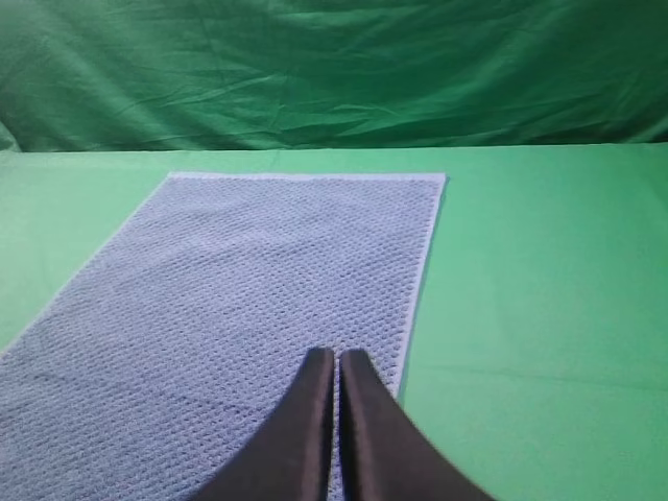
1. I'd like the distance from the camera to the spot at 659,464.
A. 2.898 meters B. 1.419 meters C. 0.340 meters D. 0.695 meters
C
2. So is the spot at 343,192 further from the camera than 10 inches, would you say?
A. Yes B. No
A
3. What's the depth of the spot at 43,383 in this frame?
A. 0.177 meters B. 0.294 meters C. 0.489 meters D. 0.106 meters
C
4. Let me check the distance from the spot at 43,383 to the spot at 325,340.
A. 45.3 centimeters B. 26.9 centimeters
B
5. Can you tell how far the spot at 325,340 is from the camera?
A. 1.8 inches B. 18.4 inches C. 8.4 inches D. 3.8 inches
B
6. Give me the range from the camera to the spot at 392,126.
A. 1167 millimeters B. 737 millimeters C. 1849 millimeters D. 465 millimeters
B
